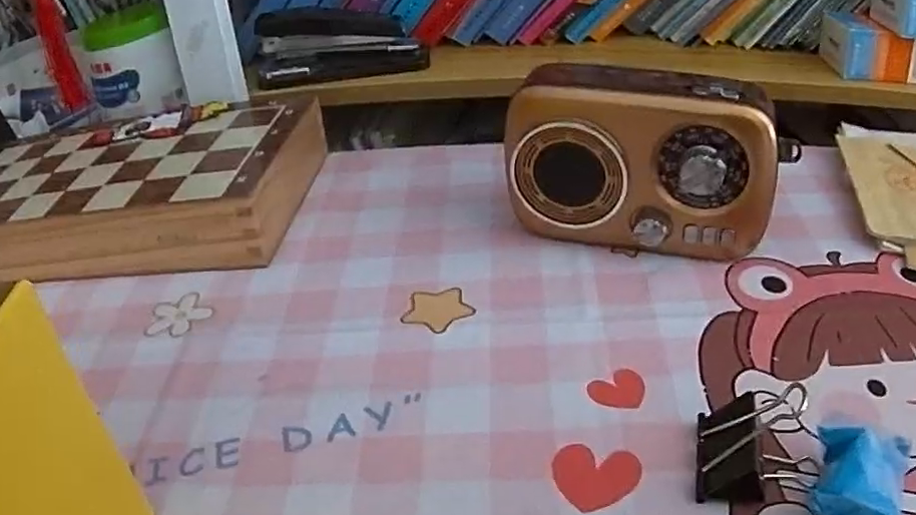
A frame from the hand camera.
<question>If a cloth is pulled across the picture starting from the right edge, which gets covered first: the brown retro radio or the blue packet at 857,482?</question>
<answer>The blue packet.</answer>
<question>A tally swapped the sizes of the two items. Which item, the blue packet at 857,482 or the brown retro radio, did it record as the small one?</question>
<answer>The brown retro radio.</answer>
<question>To tow the blue packet at 857,482 closer to the centre of the photo, which side of it should the rope be tied to, right or left?</question>
<answer>Left.</answer>
<question>If you convert top-origin pixel y to y-up coordinates using y' = height - y, which has the smaller y', the blue packet at 857,482 or the brown retro radio?</question>
<answer>The blue packet.</answer>
<question>If depth is the z coordinate along the optical axis, pointing away from the lens, is the depth of the brown retro radio lower than that of the blue packet at 857,482?</question>
<answer>No.</answer>
<question>If the image centre were the origin and the x-axis pointed right, would the brown retro radio's x value be negative or positive?</question>
<answer>Positive.</answer>
